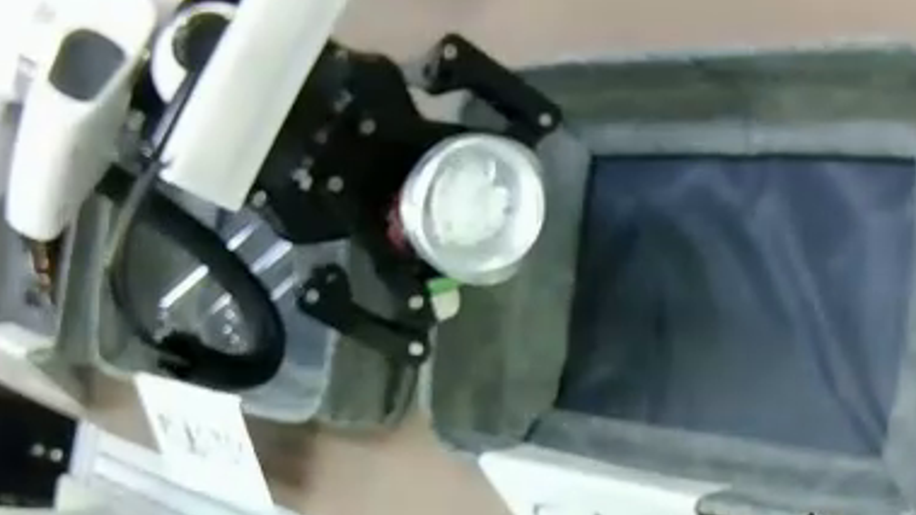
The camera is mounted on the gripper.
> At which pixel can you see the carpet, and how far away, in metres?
I can't see the carpet here.
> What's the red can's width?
approximately 0.049 meters
